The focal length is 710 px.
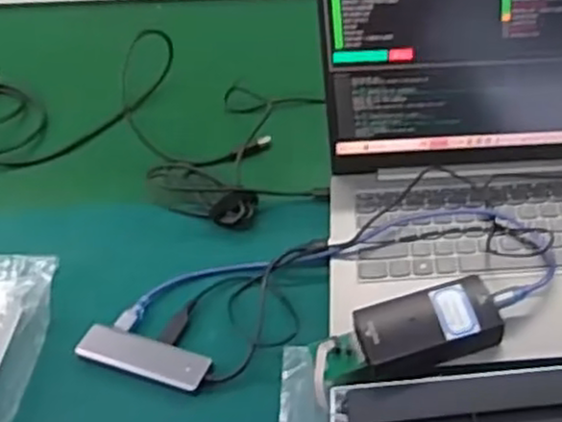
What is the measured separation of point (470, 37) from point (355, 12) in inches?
4.06

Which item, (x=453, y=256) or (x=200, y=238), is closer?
(x=453, y=256)

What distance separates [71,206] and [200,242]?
136 mm

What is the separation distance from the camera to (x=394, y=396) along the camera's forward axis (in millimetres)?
485

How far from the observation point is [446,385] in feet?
1.581

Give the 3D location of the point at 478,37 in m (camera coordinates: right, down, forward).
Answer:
(0.175, -0.156, 0.617)

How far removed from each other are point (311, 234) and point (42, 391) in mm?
239

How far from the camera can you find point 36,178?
2.460ft

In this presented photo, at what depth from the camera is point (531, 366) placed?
50.4 cm

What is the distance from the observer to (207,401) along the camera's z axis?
1.753 ft

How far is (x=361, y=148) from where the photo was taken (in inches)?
26.13

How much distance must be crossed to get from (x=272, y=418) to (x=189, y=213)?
0.215 meters

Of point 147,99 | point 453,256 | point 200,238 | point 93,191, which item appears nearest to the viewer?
point 453,256

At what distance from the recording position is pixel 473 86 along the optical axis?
0.638m

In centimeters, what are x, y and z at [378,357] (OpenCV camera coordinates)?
(6.9, 10.3, 49.2)

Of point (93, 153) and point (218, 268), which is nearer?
point (218, 268)

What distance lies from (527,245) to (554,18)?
0.672 ft

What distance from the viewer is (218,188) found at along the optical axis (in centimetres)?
67.7

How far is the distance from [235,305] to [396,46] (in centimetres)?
26.4

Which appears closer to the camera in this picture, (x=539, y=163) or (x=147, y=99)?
(x=539, y=163)

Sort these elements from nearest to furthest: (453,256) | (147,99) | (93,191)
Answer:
(453,256), (93,191), (147,99)

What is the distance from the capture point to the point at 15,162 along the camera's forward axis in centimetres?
77.9

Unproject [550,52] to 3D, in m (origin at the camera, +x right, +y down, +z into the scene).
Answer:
(0.243, -0.145, 0.617)
